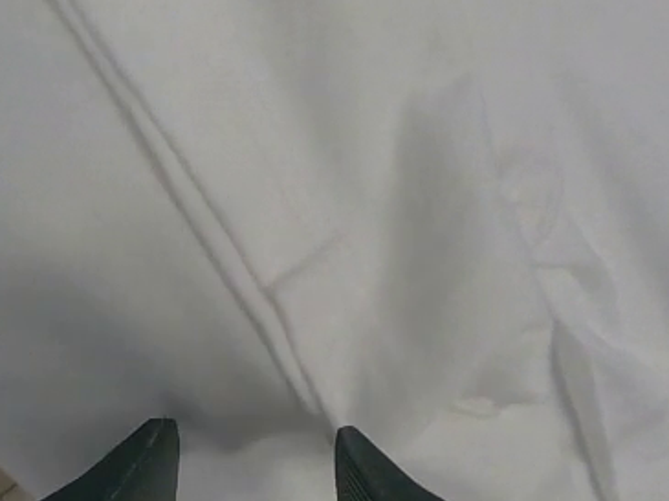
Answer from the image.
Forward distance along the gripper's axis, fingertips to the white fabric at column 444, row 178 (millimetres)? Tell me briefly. About 51 millimetres along the axis.
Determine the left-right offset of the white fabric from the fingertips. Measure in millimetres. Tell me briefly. It comes to 43 millimetres right.
